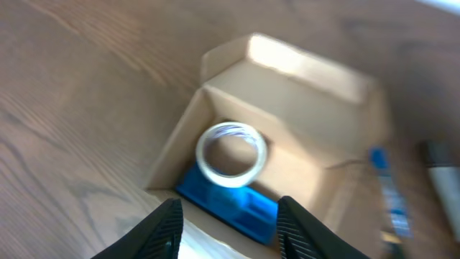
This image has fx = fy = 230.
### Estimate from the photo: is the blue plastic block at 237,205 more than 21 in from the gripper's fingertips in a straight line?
no

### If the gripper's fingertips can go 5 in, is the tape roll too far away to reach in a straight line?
yes

